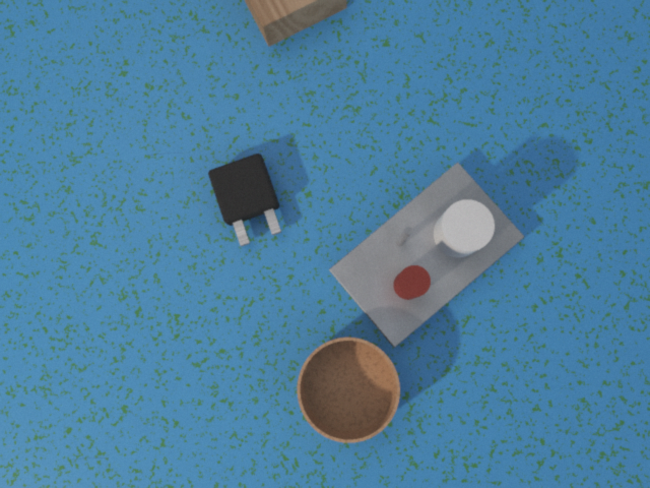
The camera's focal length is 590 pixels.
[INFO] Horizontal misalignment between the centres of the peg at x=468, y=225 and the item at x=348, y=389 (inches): 5
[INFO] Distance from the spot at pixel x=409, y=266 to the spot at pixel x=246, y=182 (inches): 5
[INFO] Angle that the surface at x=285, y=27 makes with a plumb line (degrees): 0
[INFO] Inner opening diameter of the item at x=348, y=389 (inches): 2
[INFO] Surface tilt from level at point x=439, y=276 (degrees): 0
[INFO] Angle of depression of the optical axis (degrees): 82
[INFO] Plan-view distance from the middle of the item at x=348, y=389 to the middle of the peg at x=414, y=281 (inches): 3
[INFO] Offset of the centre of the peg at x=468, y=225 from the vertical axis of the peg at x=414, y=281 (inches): 2
